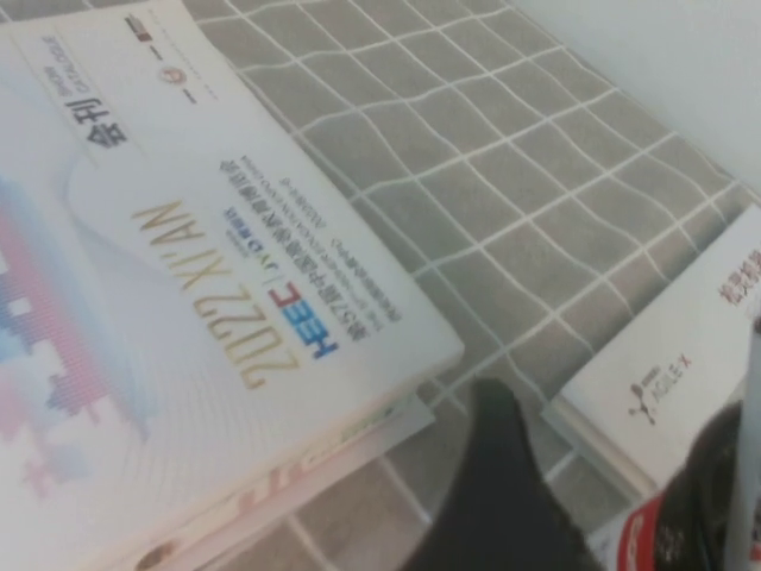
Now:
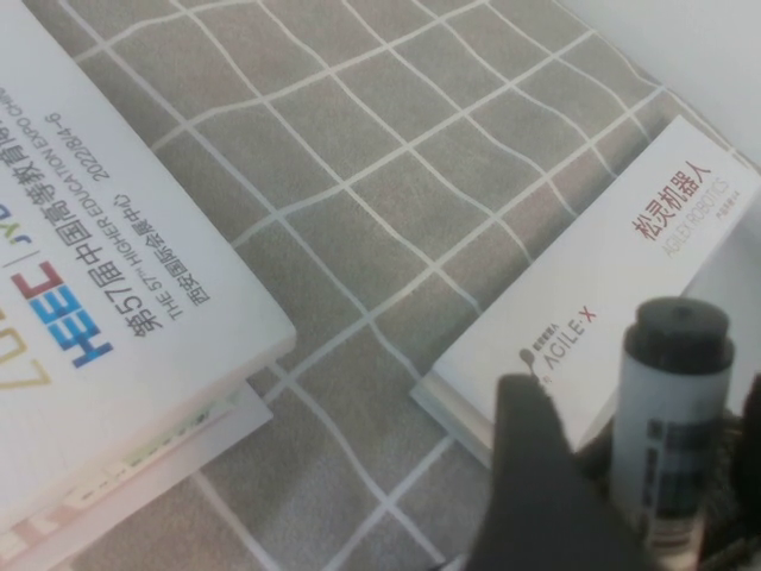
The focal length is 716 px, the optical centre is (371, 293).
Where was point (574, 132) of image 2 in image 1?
[664, 214]
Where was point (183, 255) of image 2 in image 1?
[381, 284]
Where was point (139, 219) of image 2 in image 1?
[349, 257]
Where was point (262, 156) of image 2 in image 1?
[415, 220]
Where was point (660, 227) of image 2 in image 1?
[741, 296]
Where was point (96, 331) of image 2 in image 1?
[327, 334]
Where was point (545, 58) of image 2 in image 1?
[635, 153]
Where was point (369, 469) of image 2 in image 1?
hidden
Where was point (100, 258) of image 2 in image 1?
[325, 283]
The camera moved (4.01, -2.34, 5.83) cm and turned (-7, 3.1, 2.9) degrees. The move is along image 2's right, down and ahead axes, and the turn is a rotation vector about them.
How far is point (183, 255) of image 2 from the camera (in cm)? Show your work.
Same point in image 1: (381, 284)
Lens distortion: small
Corrected for the turn = (381, 284) rotated by (7, -3.1, -2.9) degrees = (339, 196)
Disparity in x = 339 - 183 = 156 px
Pixels from centre = 339 - 371 = -32 px
Depth = (focal length * move right - pixels from centre * move ahead) / disparity = (716 * 4.01 - (-32) * 5.83) / 156 = (2871.16 - (-186.56)) / 156 = 3057.72 / 156 = 19.6 cm
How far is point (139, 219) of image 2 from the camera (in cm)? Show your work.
Same point in image 1: (349, 257)
Lens distortion: small
Corrected for the turn = (349, 257) rotated by (7, -3.1, -2.9) degrees = (305, 170)
Disparity in x = 305 - 139 = 166 px
Pixels from centre = 305 - 371 = -66 px
Depth = (focal length * move right - pixels from centre * move ahead) / disparity = (716 * 4.01 - (-66) * 5.83) / 166 = (2871.16 - (-384.78)) / 166 = 3255.94 / 166 = 19.6 cm
